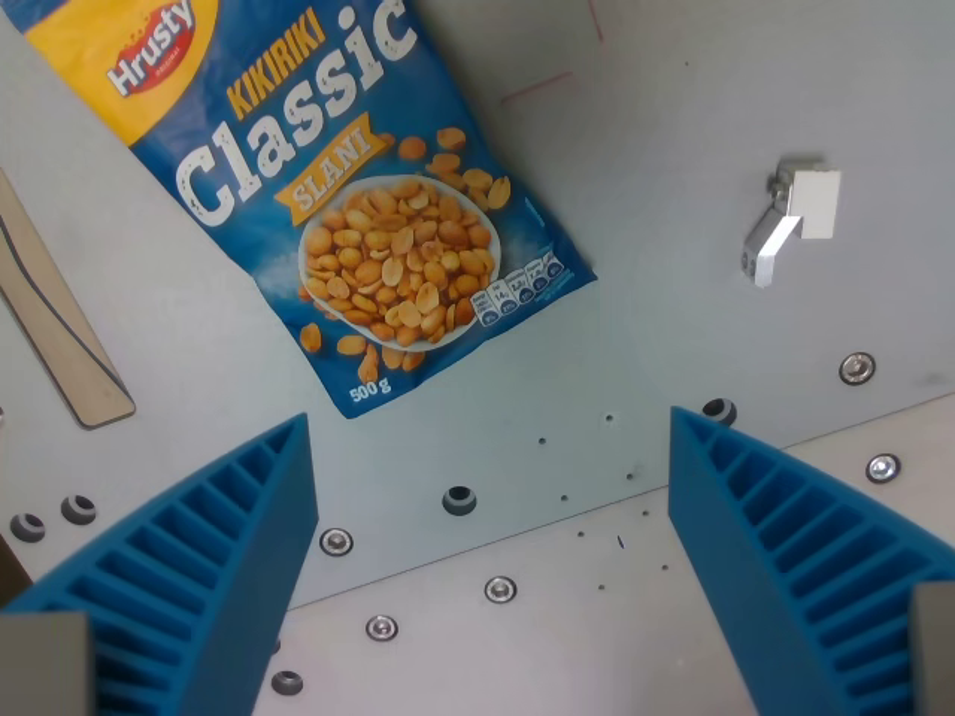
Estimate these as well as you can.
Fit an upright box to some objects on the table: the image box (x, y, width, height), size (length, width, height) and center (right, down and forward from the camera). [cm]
- white metal bracket: [742, 160, 100, 128], [5.6, 3.2, 1.7], [14.3, -6.1, 41.6] cm

